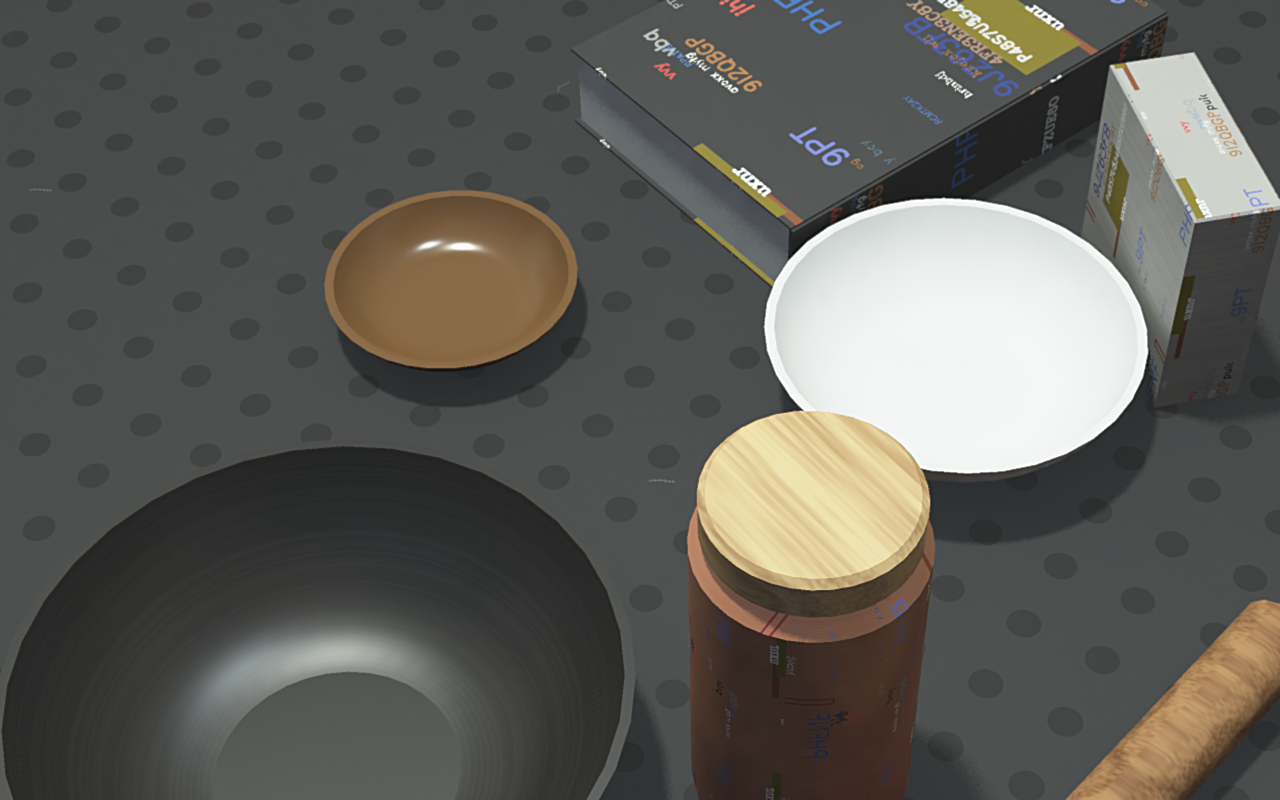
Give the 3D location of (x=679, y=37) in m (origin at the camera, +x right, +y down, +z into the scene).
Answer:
(0.015, -0.135, 0.821)

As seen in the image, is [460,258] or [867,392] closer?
[867,392]

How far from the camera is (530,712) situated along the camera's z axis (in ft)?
2.128

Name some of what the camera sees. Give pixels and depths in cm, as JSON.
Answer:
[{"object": "bowl", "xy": [451, 280], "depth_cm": 78.3}, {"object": "jar", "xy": [807, 611], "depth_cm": 54.1}]

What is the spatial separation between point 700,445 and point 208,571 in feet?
0.550

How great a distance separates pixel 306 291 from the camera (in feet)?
2.581

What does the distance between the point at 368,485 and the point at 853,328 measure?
0.184m

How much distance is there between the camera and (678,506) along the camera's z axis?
716mm

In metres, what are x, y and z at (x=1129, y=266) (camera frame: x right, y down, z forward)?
(0.164, -0.045, 0.739)

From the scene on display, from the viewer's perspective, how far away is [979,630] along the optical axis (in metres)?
0.680

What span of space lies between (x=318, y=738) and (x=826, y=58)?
32.0 cm

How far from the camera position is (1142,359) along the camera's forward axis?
71.1 centimetres

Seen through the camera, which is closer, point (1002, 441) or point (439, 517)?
point (439, 517)

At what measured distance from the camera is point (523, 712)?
0.650 meters

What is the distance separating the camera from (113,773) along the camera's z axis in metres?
0.634

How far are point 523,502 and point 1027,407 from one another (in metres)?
0.184

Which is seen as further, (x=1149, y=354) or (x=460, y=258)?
(x=460, y=258)

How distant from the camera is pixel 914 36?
818mm
